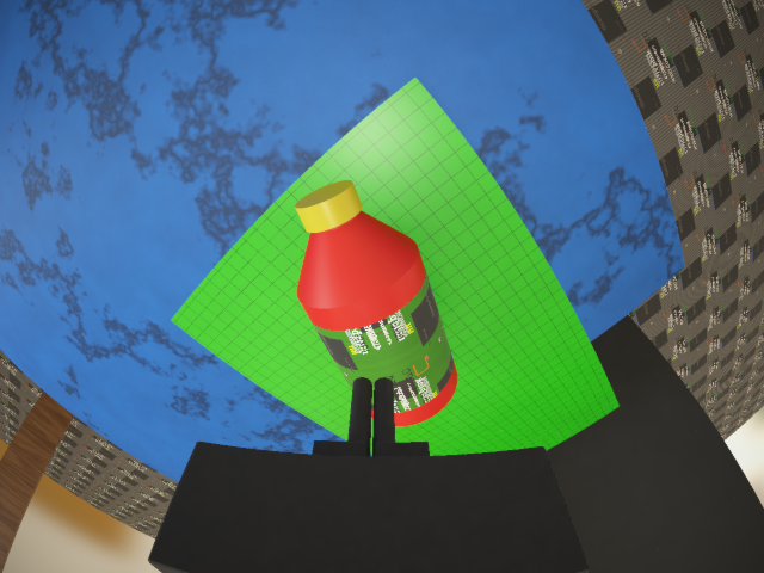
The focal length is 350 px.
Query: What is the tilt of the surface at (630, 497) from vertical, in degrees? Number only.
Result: 0
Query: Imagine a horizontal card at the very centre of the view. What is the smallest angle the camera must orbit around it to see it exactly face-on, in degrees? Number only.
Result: 32
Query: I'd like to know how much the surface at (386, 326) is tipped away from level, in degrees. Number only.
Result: 15
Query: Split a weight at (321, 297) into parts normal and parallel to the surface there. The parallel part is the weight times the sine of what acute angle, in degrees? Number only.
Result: 46
